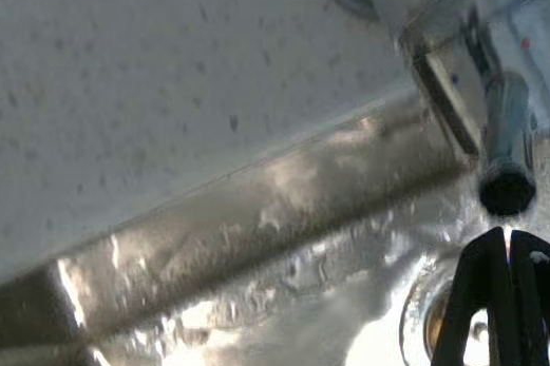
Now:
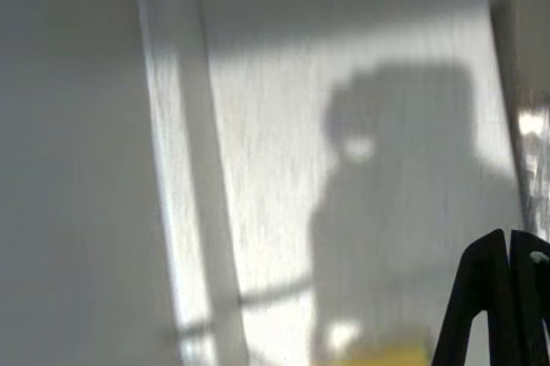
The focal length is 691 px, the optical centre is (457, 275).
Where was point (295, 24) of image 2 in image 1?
out of view
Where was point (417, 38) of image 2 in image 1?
out of view
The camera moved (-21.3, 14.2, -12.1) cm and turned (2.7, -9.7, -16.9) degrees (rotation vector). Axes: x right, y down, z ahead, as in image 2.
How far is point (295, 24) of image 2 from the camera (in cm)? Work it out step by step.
In image 1: out of view, so can't triangulate
Depth: about 38.1 cm
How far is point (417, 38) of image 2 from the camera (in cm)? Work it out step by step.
In image 1: out of view, so can't triangulate
Depth: about 38.2 cm
